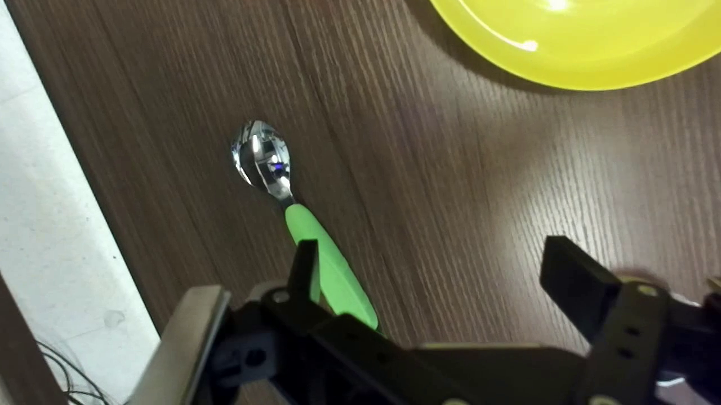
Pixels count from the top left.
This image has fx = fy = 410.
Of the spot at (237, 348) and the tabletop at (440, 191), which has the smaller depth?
The spot at (237, 348)
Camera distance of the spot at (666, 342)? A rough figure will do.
Roughly 4 inches
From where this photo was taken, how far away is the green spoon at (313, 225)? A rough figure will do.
Roughly 9 inches
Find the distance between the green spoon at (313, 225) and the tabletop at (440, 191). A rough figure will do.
Roughly 3 inches
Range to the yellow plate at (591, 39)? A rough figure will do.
Roughly 8 inches
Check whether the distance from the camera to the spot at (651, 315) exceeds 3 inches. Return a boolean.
True
